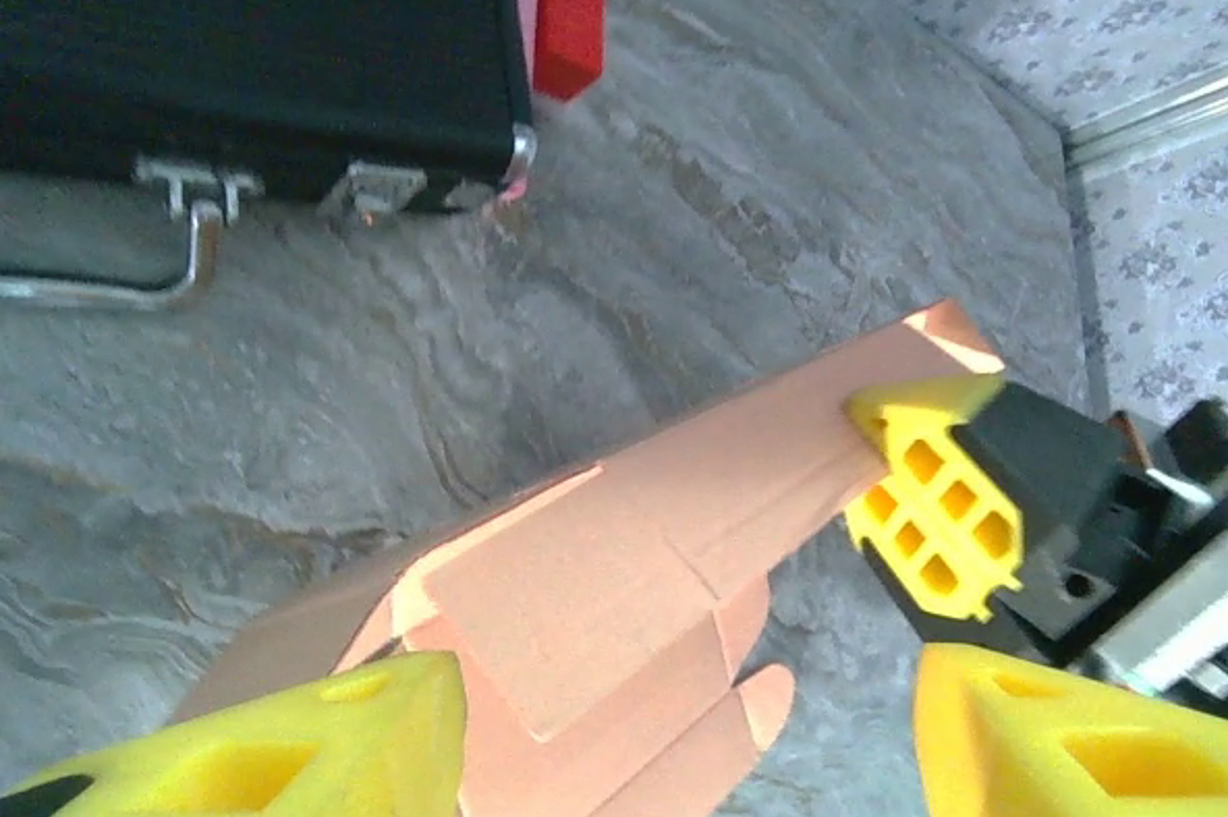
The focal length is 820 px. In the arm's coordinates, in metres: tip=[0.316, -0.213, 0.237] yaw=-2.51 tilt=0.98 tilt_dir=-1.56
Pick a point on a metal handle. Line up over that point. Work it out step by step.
Metal handle: pixel (38, 291)
Spot straight below the gripper: (225, 653)
Gap right in the picture ≈ -0.067 m
Gap up in the picture ≈ 0.100 m
Picture right, in the arm's axes = (cos(yaw), sin(yaw)) = (cos(-2.51), sin(-2.51)) = (-0.807, -0.590)
Picture up, in the arm's axes = (-sin(yaw), cos(yaw)) = (0.590, -0.807)
Move = gap right × picture right + gap up × picture up = -0.067 × (-0.807, -0.590) + 0.100 × (0.590, -0.807) = (0.113, -0.041) m
Goal = tip + move = (0.316, -0.213) + (0.113, -0.041) = (0.429, -0.254) m
Distance to move = √(0.113² + (-0.041)²) = 0.120 m
Lined up before the move (within 0.02 m)? 0.120 ≥ 0.02, so no
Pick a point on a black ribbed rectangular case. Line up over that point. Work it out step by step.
Black ribbed rectangular case: pixel (283, 34)
Spot straight below the gripper: (225, 653)
Gap right in the picture ≈ -0.026 m (measured parallel to the ground, though from here the point appears right of the landing spot)
Gap up in the picture ≈ 0.173 m
Picture right, in the arm's axes = (cos(yaw), sin(yaw)) = (cos(-2.51), sin(-2.51)) = (-0.807, -0.590)
Picture up, in the arm's axes = (-sin(yaw), cos(yaw)) = (0.590, -0.807)
Move = gap right × picture right + gap up × picture up = -0.026 × (-0.807, -0.590) + 0.173 × (0.590, -0.807) = (0.123, -0.124) m
Goal = tip + move = (0.316, -0.213) + (0.123, -0.124) = (0.439, -0.337) m
Distance to move = √(0.123² + (-0.124)²) = 0.175 m
Lined up before the move (within 0.02 m)? 0.175 ≥ 0.02, so no
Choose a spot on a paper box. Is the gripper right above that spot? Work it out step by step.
Paper box: pixel (602, 604)
Spot straight below the gripper: (225, 653)
Gap right in the picture ≈ 0.025 m
Gap up in the picture ≈ 0.012 m
Picture right, in the arm's axes = (cos(yaw), sin(yaw)) = (cos(-2.51), sin(-2.51)) = (-0.807, -0.590)
Picture up, in the arm's axes = (-sin(yaw), cos(yaw)) = (0.590, -0.807)
Move = gap right × picture right + gap up × picture up = 0.025 × (-0.807, -0.590) + 0.012 × (0.590, -0.807) = (-0.013, -0.024) m
Goal = tip + move = (0.316, -0.213) + (-0.013, -0.024) = (0.303, -0.237) m
Distance to move = √((-0.013)² + (-0.024)²) = 0.027 m
Lined up (within 0.02 m)? 0.027 ≥ 0.02, so no
